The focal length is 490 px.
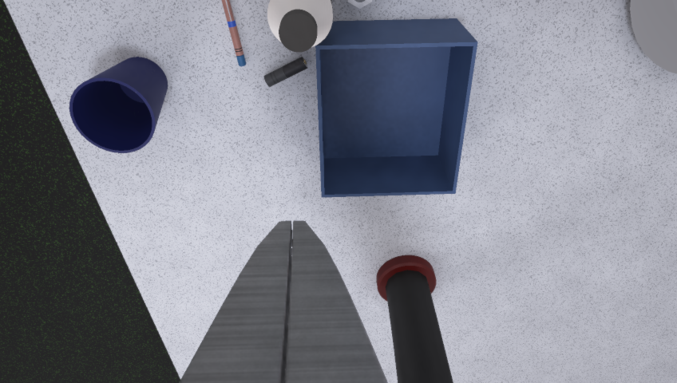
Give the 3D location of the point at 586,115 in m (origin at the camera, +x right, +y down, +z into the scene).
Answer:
(0.310, -0.095, 0.609)

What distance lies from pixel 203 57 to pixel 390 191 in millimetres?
262

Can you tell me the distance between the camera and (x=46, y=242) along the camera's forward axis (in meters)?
1.477

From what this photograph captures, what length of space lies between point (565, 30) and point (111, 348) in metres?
1.780

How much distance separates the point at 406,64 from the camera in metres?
0.562

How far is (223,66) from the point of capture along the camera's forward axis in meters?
0.560

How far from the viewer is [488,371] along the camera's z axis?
0.894 meters

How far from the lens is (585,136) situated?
0.626 meters

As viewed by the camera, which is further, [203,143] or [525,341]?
[525,341]

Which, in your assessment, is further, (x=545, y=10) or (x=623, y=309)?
(x=623, y=309)

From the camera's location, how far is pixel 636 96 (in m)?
0.597

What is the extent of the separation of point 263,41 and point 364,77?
0.123 metres

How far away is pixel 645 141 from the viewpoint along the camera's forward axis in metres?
0.633

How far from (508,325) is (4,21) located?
125.6cm

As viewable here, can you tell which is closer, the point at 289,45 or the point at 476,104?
the point at 289,45

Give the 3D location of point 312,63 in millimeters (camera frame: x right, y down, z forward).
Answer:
(-30, -148, 561)

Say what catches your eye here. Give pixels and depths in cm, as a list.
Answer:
- bottle (300, 22): 37.4 cm
- battery (286, 71): 55.1 cm
- bin (393, 106): 59.1 cm
- pen (234, 32): 53.0 cm
- cup (119, 106): 55.2 cm

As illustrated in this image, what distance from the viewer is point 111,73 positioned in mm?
479
